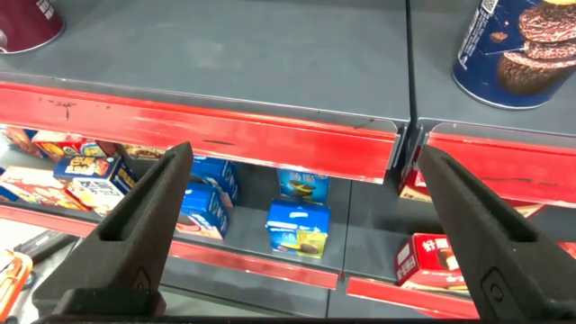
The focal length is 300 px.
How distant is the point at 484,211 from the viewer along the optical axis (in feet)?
0.277

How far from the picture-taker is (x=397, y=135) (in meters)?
0.194

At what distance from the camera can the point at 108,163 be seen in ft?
1.700

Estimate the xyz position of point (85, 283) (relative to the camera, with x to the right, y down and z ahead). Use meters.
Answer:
(-0.043, 0.026, 0.064)

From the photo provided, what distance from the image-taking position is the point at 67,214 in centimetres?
68.0

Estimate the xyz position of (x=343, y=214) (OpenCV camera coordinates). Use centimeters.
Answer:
(11.5, 10.2, 58.4)

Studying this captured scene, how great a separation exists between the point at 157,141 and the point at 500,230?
232 millimetres

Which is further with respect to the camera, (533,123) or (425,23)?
(425,23)

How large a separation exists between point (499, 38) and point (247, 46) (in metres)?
0.177

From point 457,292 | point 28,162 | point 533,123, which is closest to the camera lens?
point 533,123

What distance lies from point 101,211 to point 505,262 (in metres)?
0.704

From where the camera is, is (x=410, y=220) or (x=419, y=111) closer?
(x=419, y=111)

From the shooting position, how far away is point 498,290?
76 millimetres

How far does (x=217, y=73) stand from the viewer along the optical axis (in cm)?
23.1

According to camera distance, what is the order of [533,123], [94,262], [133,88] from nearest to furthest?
1. [94,262]
2. [533,123]
3. [133,88]

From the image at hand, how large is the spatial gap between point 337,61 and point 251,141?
9.3 centimetres

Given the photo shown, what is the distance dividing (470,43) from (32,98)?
33.1cm

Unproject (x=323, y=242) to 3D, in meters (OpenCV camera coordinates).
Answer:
(0.062, 0.129, 0.477)

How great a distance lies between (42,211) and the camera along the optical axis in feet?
2.250

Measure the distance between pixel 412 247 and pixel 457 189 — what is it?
40.2 cm

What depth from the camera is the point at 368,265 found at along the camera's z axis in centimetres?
52.8

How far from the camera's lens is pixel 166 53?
251 mm

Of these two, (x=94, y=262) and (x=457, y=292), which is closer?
(x=94, y=262)
